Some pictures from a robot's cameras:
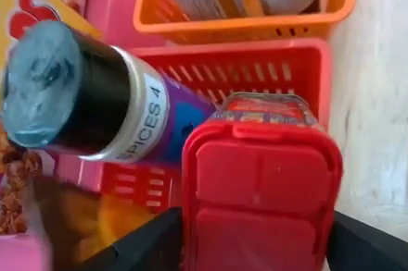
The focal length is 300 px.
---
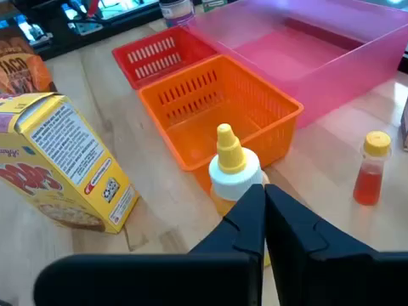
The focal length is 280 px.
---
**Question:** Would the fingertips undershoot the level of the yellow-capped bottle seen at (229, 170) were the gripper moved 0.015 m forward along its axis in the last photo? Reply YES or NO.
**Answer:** YES.

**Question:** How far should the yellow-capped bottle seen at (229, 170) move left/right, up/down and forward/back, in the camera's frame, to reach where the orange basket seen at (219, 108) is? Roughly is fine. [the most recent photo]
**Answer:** 0.02 m to the left / 0.06 m up / 0.21 m forward.

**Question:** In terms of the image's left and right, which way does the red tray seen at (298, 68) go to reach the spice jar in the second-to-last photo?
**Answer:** Left.

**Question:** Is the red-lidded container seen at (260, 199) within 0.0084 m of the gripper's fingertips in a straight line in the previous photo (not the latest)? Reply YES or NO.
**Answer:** NO.

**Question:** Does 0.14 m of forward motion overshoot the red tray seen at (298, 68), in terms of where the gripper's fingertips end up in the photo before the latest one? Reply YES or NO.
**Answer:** YES.

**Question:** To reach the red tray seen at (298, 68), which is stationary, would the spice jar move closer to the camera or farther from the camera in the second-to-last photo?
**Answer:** Farther.

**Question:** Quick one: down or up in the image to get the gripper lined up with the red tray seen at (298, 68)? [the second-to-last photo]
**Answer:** Up.

